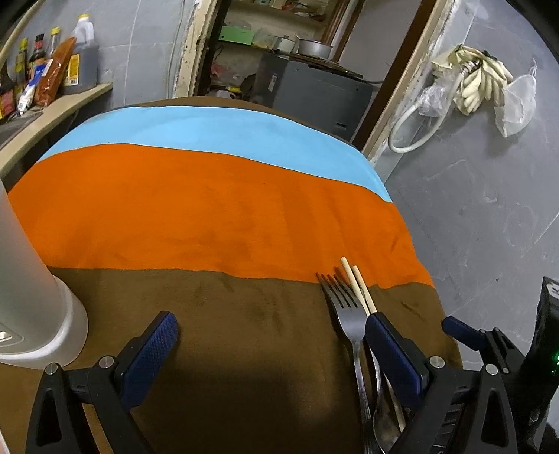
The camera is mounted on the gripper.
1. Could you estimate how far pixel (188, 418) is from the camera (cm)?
7.8 cm.
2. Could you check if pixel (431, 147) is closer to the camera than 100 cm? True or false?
True.
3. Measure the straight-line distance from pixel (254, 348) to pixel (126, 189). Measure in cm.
16.7 cm.
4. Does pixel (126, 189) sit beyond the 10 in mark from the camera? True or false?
False.
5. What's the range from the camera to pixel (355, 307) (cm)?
15.1 cm.
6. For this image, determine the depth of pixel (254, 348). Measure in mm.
119 mm.
